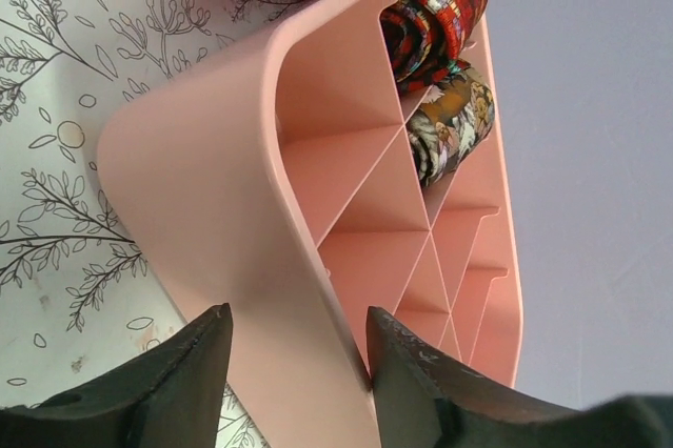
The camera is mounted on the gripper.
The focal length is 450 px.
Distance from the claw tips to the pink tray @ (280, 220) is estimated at 5.1 centimeters.
